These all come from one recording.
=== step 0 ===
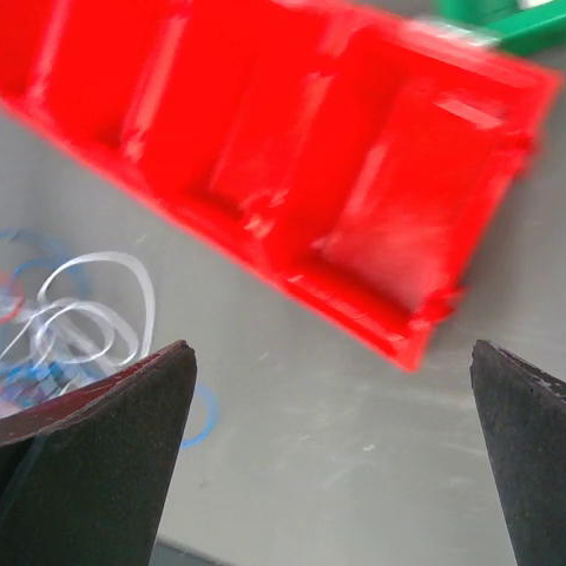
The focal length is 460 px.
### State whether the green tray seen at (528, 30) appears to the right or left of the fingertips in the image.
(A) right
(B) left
(A) right

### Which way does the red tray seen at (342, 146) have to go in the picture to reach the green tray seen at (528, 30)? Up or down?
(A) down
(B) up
(B) up

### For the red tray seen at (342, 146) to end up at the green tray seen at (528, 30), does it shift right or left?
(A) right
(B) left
(A) right

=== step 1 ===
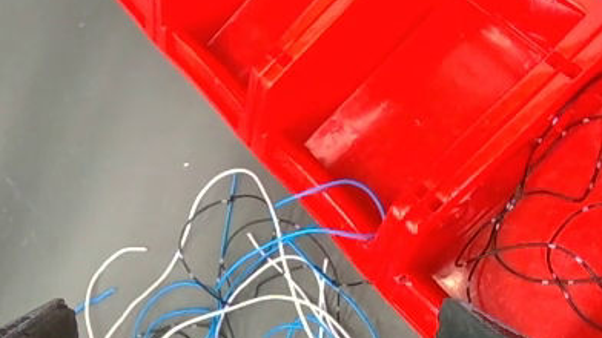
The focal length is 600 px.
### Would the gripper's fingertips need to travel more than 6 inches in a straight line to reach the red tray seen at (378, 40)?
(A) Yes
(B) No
(A) Yes

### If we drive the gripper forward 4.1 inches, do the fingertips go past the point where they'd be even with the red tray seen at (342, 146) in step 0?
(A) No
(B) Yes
(A) No

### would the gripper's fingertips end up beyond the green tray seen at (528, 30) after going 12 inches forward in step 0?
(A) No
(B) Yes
(B) Yes

